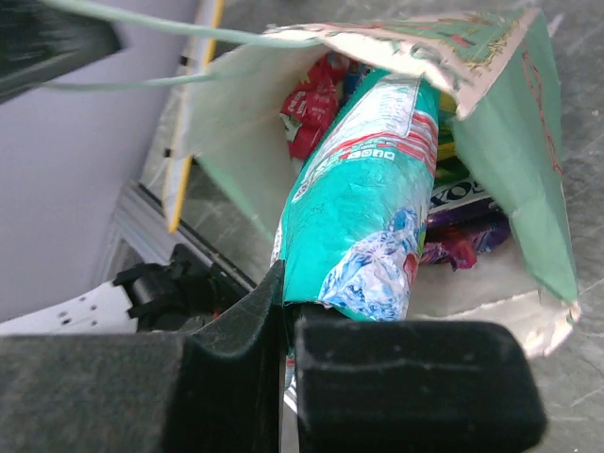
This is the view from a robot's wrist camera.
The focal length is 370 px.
Of the two, the red packet at [317, 94] and pixel [38, 170], which one is farther back? pixel [38, 170]
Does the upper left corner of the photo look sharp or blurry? Blurry
The teal snack packet at [369, 203] further away than the point at [463, 235]? no
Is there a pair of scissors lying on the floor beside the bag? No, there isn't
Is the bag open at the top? Yes, it is open
